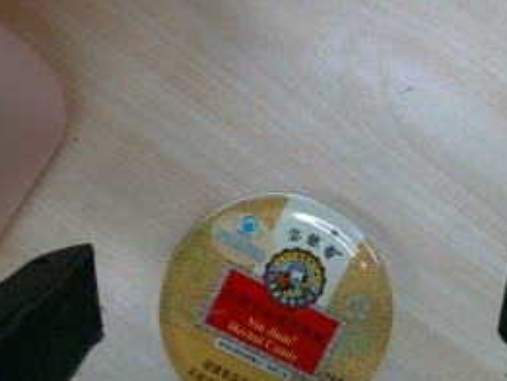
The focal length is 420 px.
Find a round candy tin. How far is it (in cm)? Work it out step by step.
Pixel: (276, 298)
Edge pixels: (160, 310), (391, 310)
Size in the image = 391 - 160 = 231 px
Real size ≈ 6.9 cm
Depth = focal length × real size / size in the image = 420 × 6.9 / 231 = 12.5 cm
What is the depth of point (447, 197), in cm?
14.9
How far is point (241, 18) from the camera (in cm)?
14.5
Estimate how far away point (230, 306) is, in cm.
12.5
